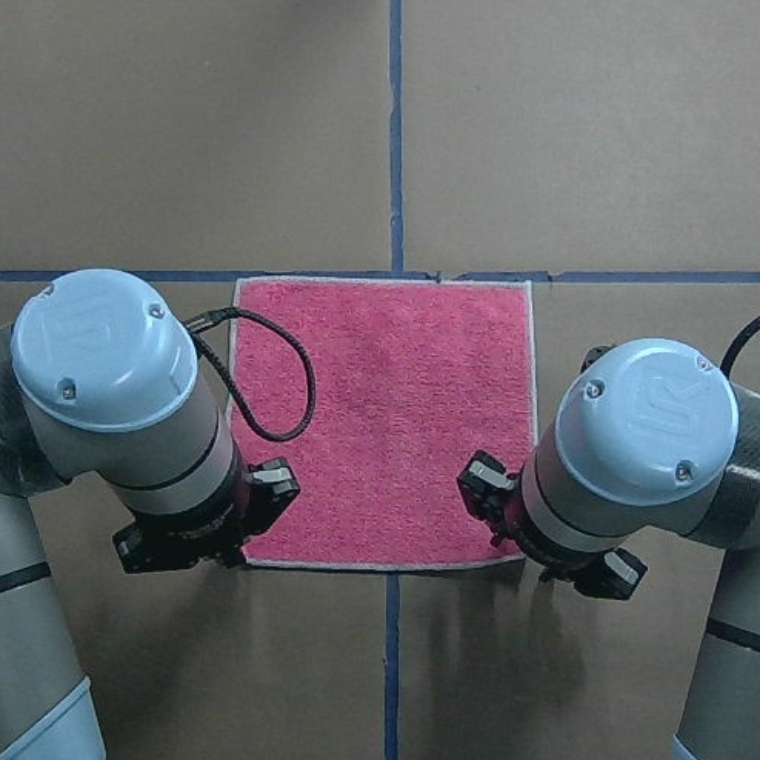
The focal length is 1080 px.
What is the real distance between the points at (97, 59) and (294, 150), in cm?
20.7
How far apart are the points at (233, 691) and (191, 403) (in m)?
0.32
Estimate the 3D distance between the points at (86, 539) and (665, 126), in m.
0.60
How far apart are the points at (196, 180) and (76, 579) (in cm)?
35.5
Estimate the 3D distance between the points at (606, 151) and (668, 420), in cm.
50.9
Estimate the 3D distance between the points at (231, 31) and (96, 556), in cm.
49.2
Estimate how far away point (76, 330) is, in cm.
49.2
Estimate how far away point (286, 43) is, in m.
0.98
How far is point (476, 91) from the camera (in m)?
0.97
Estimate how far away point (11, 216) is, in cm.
91.3
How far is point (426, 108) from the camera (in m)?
0.96
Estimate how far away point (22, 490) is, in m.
0.53
